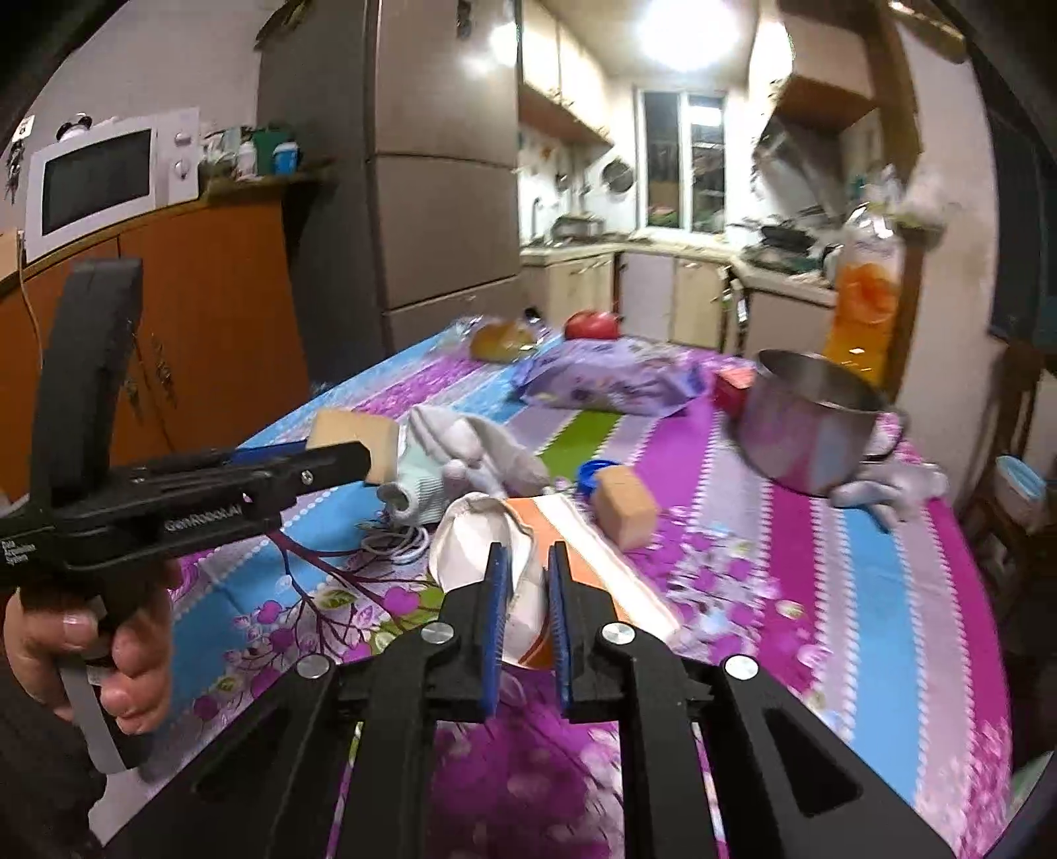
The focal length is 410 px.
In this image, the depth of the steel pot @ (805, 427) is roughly 10.6 inches.
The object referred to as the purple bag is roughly 8.0 inches long.
